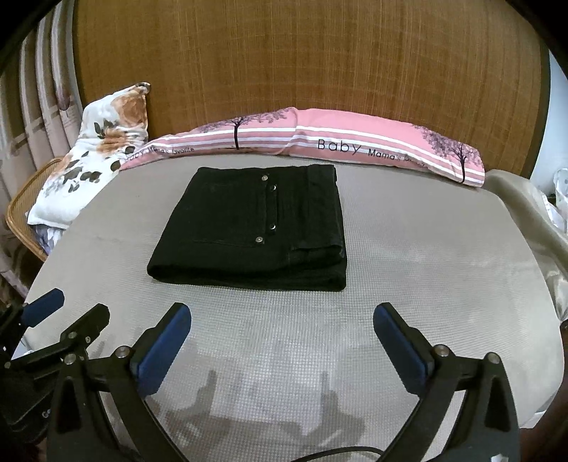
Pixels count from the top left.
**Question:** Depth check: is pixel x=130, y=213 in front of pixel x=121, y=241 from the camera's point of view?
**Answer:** no

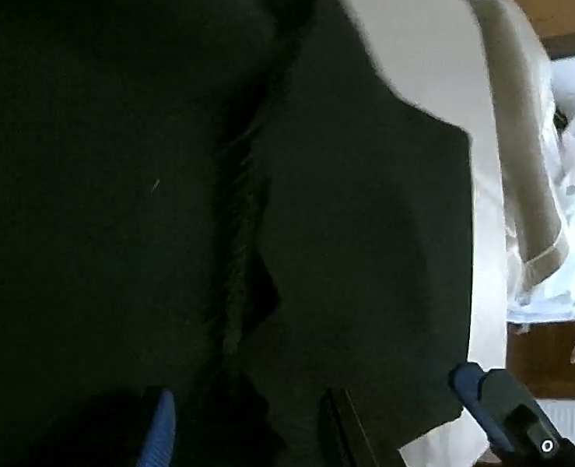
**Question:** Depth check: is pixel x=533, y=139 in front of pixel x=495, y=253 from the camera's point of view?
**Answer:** no

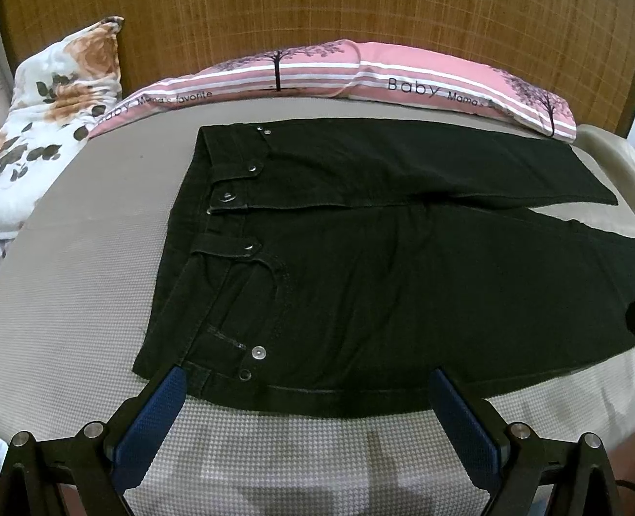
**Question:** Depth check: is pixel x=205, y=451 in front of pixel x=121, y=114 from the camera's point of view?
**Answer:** yes

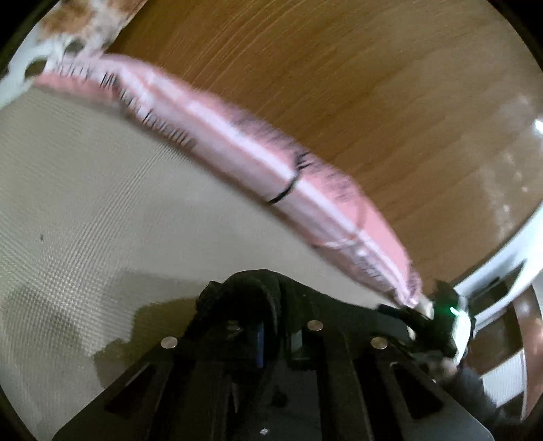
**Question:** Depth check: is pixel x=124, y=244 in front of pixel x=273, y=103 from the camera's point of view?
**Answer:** yes

